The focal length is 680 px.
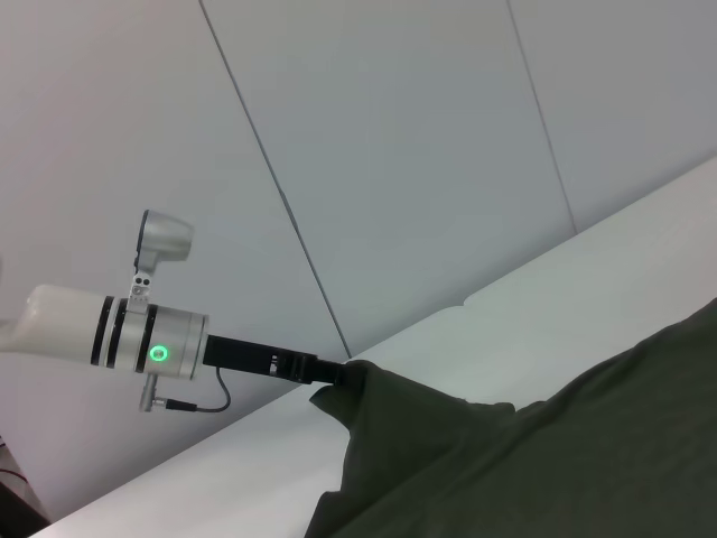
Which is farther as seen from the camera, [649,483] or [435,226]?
[435,226]

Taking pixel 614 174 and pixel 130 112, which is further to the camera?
pixel 614 174

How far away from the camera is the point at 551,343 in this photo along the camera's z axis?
0.701 metres

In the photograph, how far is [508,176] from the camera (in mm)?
940

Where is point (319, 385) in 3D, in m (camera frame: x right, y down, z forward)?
(-0.055, 0.139, 0.826)

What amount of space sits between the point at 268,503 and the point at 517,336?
317 mm

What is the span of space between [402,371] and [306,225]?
218mm

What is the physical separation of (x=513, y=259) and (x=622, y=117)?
26.2 centimetres

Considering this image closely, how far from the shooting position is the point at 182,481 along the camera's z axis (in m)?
0.736

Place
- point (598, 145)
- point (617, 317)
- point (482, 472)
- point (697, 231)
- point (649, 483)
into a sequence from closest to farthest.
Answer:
point (649, 483) → point (482, 472) → point (617, 317) → point (697, 231) → point (598, 145)

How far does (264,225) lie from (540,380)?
37.5cm

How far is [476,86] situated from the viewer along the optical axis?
0.896 metres

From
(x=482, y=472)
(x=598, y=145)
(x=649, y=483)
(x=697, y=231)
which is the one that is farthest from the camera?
(x=598, y=145)

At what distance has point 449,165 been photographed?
0.903 meters

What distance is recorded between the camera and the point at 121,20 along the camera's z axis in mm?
725

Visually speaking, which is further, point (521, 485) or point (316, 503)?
point (316, 503)

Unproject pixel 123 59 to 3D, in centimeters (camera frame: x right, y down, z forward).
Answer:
(-25.7, -22.6, 73.2)

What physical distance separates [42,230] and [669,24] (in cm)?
87.9

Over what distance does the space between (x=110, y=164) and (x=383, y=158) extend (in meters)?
0.326

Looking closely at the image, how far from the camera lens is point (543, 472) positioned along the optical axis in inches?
19.74

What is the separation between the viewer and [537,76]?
92.7 centimetres

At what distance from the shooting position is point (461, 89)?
889 millimetres

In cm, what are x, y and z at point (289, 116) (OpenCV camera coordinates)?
(-9.0, -18.5, 81.2)
